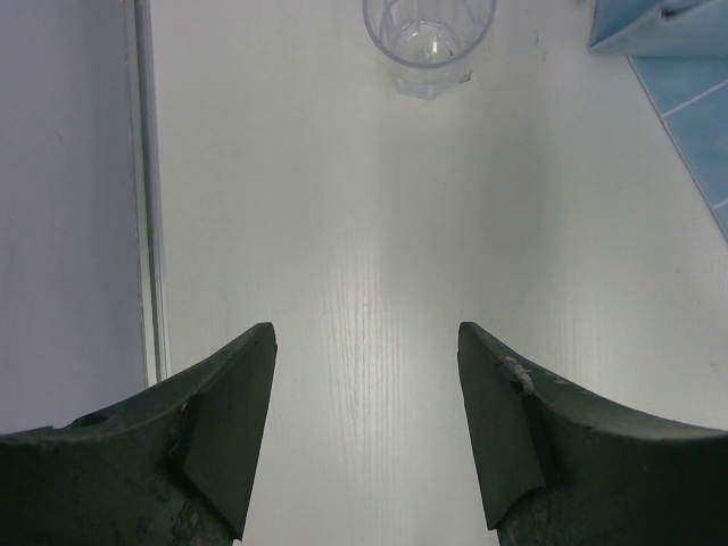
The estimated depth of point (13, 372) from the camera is 31 centimetres.
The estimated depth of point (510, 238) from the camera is 36 centimetres.
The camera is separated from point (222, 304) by 39 centimetres.
